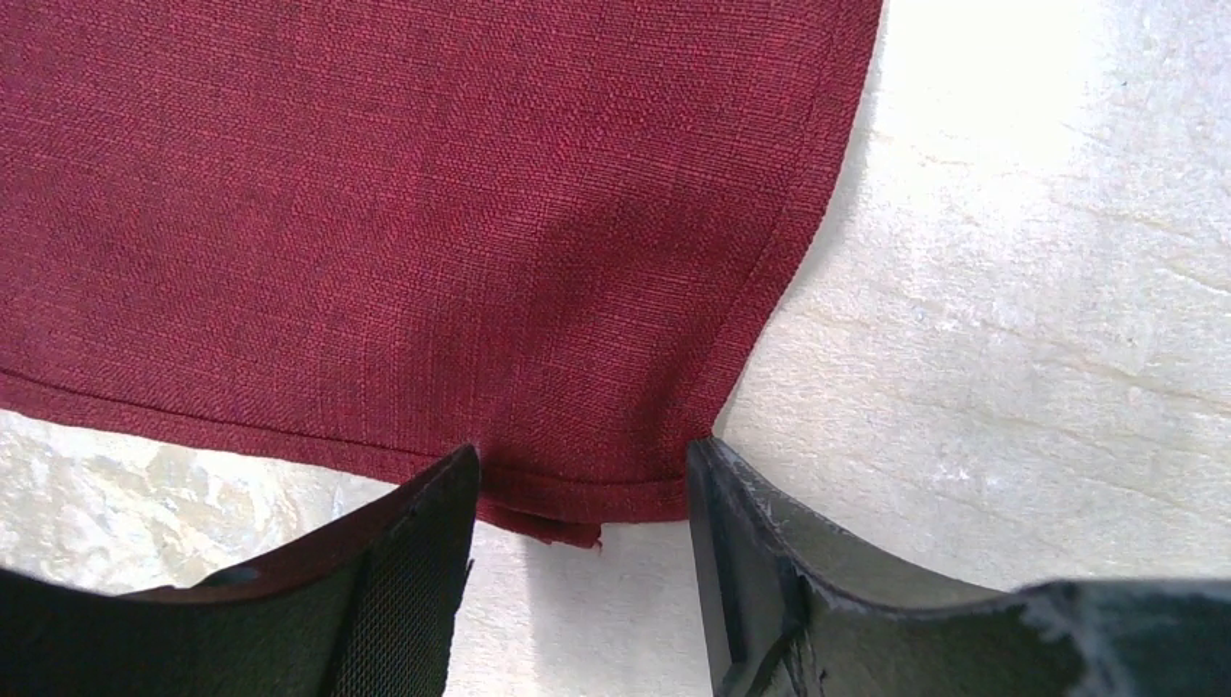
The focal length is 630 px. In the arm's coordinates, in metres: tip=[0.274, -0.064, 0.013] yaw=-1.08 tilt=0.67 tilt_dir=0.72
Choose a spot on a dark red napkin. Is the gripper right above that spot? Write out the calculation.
Dark red napkin: pixel (404, 228)
Going straight down, the gripper lands at: (594, 456)
Gap right in the picture ≈ -0.045 m
Gap up in the picture ≈ 0.054 m
Picture right, in the arm's axes = (cos(yaw), sin(yaw)) = (cos(-1.08), sin(-1.08)) = (0.471, -0.882)
Picture up, in the arm's axes = (-sin(yaw), cos(yaw)) = (0.882, 0.471)
Move = gap right × picture right + gap up × picture up = -0.045 × (0.471, -0.882) + 0.054 × (0.882, 0.471) = (0.026, 0.065) m
Goal = tip + move = (0.274, -0.064) + (0.026, 0.065) = (0.300, 0.001) m
Distance to move = √(0.026² + 0.065²) = 0.070 m
Lined up (within 0.02 m)? 0.070 ≥ 0.02, so no
